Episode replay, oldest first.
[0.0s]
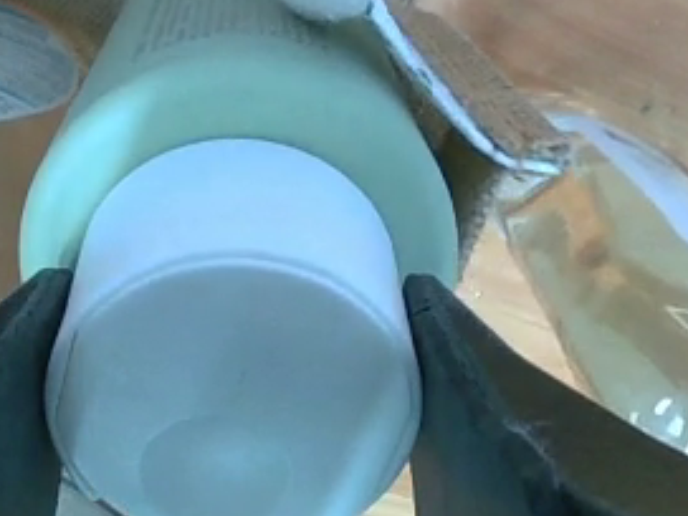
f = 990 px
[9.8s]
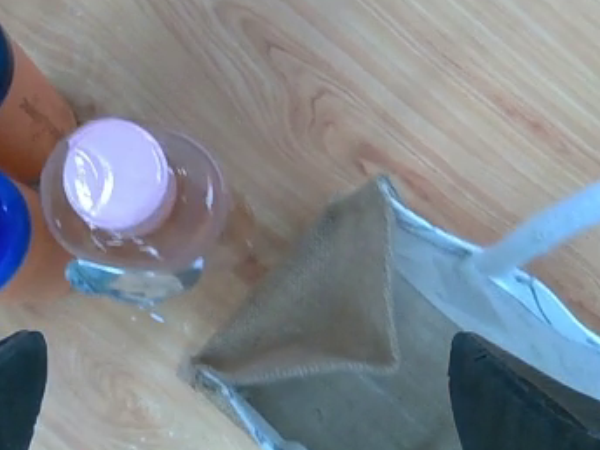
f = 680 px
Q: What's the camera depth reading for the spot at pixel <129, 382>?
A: 14.8 inches
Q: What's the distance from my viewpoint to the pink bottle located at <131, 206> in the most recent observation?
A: 7.4 inches
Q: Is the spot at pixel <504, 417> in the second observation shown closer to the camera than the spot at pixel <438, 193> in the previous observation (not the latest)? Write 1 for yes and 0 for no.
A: 1
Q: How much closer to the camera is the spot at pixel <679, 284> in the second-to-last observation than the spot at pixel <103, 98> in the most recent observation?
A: 7.1 inches
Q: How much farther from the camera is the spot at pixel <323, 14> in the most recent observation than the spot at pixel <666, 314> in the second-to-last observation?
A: 8.0 inches
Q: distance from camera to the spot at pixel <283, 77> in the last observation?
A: 15.9 inches
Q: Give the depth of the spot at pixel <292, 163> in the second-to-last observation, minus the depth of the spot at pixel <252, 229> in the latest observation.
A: -9.8 inches
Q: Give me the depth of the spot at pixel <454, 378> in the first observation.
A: 4.4 inches
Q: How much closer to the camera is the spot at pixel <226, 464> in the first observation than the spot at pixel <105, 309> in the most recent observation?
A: 9.7 inches
